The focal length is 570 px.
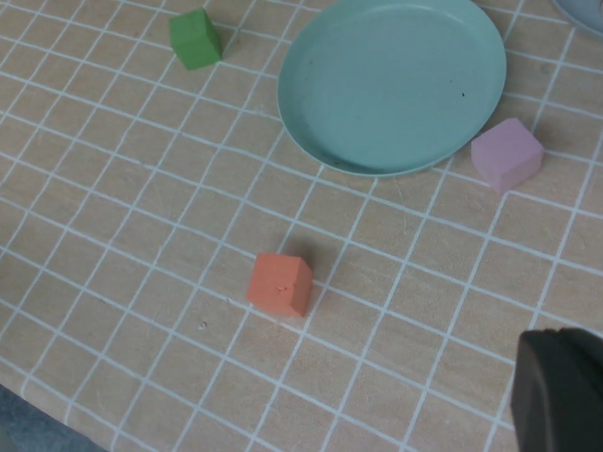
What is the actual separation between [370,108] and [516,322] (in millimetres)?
213

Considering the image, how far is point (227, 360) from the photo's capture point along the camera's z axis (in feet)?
1.420

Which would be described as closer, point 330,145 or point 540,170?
point 540,170

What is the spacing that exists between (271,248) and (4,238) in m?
0.264

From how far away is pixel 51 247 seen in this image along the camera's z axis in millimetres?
524

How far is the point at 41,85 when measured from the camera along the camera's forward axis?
0.616m

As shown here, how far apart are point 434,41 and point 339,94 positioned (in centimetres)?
9.2

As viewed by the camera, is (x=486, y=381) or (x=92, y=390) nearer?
(x=486, y=381)

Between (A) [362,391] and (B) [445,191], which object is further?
(B) [445,191]

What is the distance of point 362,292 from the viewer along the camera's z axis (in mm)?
423

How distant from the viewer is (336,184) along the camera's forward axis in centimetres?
46.6

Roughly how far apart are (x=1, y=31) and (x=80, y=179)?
0.256 meters

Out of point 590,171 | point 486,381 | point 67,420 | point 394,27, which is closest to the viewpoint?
point 486,381

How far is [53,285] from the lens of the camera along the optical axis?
0.507m

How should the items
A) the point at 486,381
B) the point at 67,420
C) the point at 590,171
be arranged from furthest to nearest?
the point at 67,420 > the point at 590,171 > the point at 486,381

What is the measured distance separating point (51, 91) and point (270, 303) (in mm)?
366

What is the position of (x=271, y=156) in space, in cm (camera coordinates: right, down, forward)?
(-2.6, -6.0, 49.5)

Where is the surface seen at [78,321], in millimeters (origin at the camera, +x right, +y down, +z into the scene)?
(-185, 80, 485)

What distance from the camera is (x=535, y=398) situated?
90 mm

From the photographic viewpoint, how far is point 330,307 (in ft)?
1.397

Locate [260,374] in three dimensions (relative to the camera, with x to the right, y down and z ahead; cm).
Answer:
(-3.0, 11.0, 42.1)

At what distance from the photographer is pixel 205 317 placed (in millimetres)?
452

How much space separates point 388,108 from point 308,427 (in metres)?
0.261
